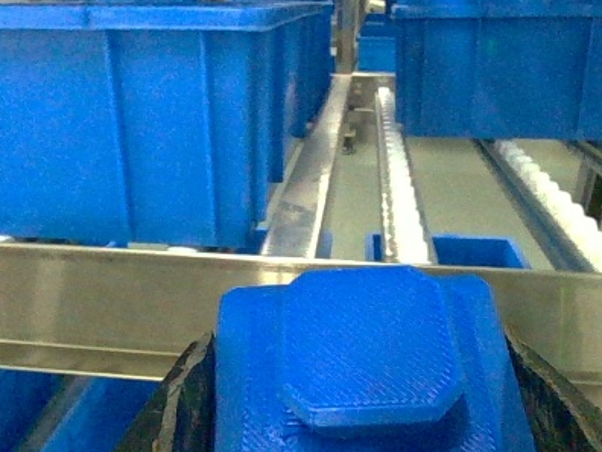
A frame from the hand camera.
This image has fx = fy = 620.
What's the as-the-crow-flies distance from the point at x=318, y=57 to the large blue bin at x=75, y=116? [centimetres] 47.7
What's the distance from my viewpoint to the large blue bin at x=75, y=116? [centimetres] 42.9
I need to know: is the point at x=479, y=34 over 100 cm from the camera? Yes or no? No
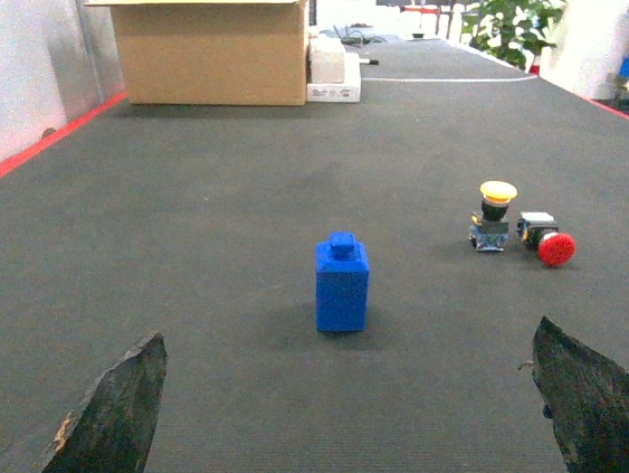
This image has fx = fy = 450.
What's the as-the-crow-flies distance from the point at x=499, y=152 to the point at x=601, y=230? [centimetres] 31.8
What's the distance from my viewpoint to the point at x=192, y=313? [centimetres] 44.5
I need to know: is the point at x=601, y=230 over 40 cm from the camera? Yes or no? Yes
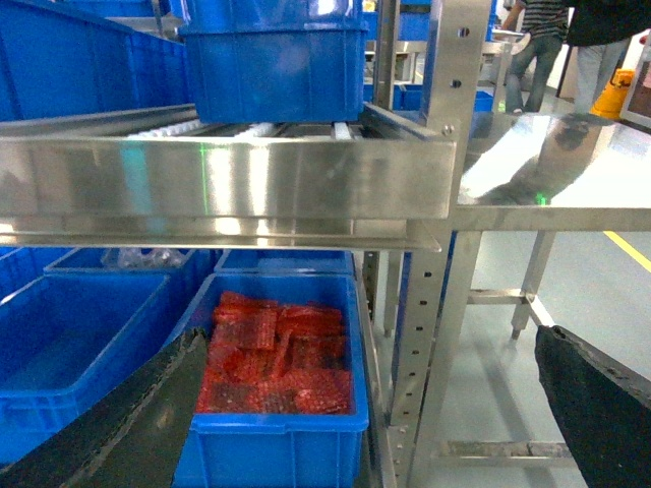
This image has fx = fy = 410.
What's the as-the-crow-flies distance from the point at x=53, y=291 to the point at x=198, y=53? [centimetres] 68.0
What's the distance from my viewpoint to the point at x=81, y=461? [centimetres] 6.1
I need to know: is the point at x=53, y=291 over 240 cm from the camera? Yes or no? No
